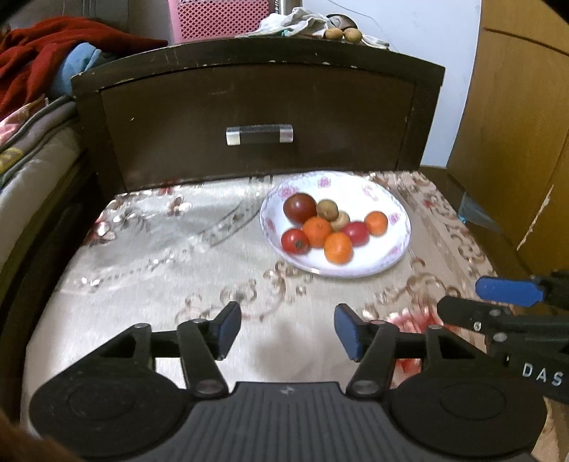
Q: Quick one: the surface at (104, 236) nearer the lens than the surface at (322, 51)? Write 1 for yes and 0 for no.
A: 0
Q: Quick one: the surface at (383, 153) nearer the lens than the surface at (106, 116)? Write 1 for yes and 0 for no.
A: 0
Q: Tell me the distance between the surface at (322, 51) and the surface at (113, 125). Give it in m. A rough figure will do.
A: 0.30
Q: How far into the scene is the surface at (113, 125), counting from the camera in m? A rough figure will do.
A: 0.29
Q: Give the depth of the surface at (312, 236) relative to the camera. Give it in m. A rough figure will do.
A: 0.28
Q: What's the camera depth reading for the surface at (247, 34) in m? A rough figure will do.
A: 0.29
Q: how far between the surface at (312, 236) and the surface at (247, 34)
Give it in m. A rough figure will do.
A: 0.32
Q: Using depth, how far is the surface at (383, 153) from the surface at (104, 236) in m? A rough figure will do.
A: 0.44
